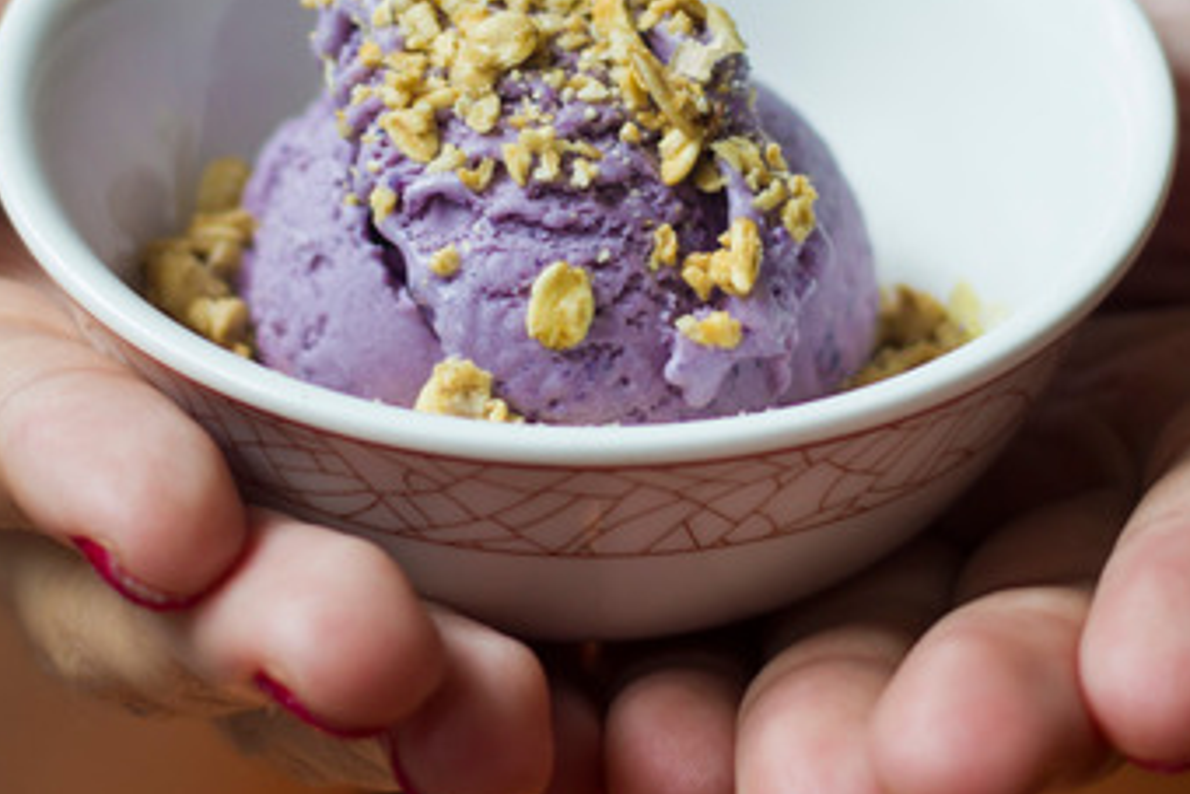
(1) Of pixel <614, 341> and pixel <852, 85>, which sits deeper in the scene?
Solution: pixel <852, 85>
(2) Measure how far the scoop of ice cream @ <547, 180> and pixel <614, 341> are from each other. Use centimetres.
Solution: 1.6 centimeters
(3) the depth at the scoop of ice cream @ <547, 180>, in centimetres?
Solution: 27.8 centimeters
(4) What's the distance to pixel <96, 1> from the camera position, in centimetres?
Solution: 29.4 centimeters
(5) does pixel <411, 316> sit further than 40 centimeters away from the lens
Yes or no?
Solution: no
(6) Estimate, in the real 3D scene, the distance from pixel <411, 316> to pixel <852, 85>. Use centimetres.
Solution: 7.5 centimeters
